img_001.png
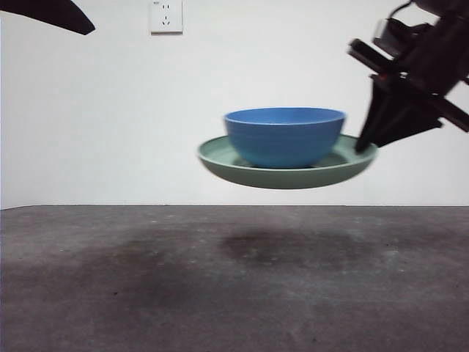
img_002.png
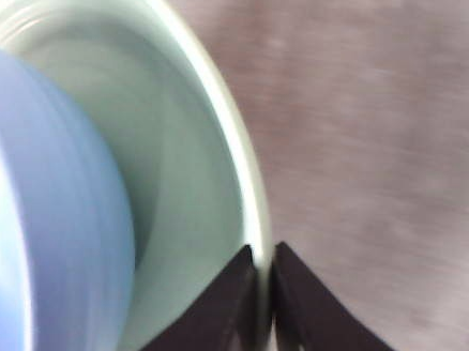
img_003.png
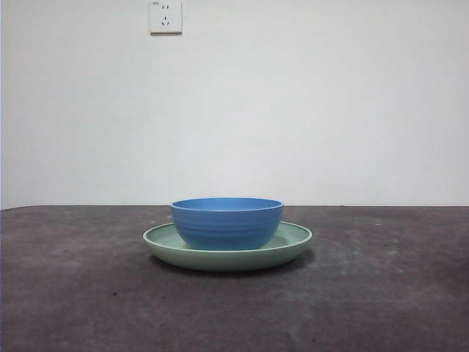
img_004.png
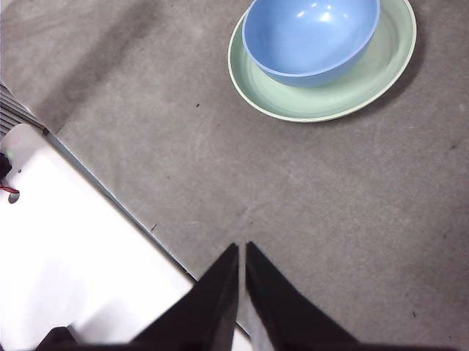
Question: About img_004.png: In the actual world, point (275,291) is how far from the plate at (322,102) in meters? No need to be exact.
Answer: 0.30

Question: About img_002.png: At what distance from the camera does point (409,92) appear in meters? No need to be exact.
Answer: 0.24

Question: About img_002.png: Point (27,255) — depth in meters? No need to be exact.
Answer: 0.10

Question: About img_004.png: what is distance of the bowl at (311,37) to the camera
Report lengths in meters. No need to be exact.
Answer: 0.39

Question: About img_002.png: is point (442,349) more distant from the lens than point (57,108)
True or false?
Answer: True.

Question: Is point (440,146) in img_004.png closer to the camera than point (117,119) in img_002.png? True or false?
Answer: False.

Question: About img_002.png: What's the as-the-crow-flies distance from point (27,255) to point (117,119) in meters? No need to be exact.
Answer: 0.07

